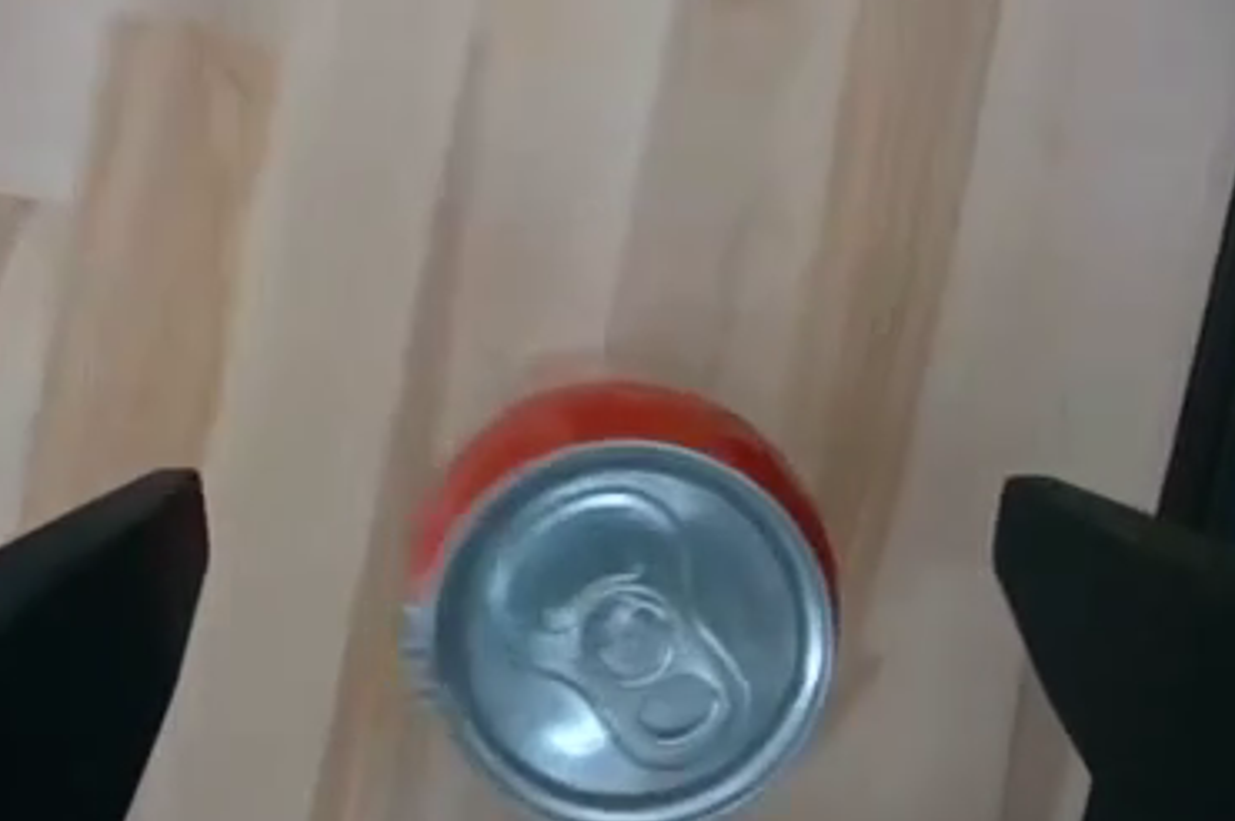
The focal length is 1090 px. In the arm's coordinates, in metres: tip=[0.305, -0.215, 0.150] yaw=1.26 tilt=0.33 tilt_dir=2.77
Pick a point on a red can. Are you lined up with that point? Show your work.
Red can: at (622, 629)
Where the gripper would land: (577, 469)
Offset right in the image: about 0.005 m
Offset up in the image: about -0.020 m
Image right, in the arm's axes = (cos(yaw), sin(yaw)) = (cos(1.26), sin(1.26)) = (0.306, 0.952)
Image up, in the arm's axes = (-sin(yaw), cos(yaw)) = (-0.952, 0.306)
Move = offset right * image right + offset up * image up = 0.005 * (0.306, 0.952) + (-0.020) * (-0.952, 0.306) = (0.021, -0.001) m
Target = tip + move = (0.305, -0.215) + (0.021, -0.001) = (0.326, -0.216) m
Length of the move = sqrt(0.021^2 + (-0.001)^2) = 0.021 m
Lined up (within 0.02 m)? 0.021 >= 0.02, so no
